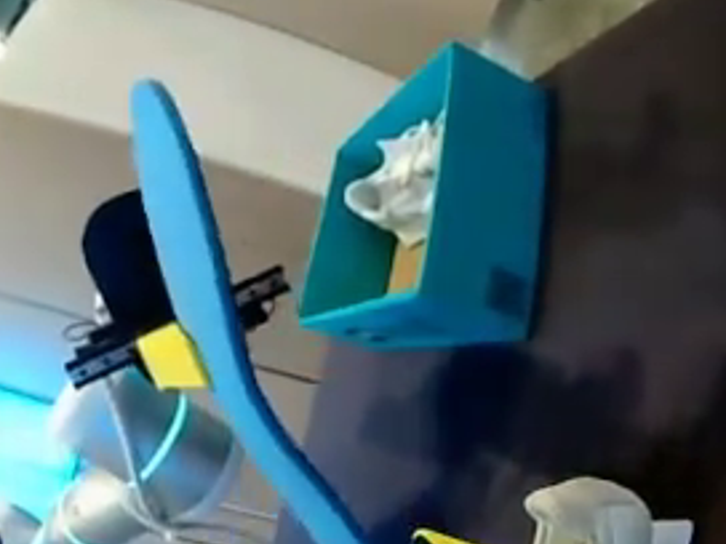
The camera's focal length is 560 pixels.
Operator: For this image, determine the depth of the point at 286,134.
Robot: 1.928 m
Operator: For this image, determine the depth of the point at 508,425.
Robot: 0.543 m
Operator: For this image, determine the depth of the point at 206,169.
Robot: 1.762 m
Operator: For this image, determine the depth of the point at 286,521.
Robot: 0.971 m
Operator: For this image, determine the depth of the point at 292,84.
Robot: 2.060 m
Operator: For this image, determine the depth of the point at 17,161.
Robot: 1.594 m
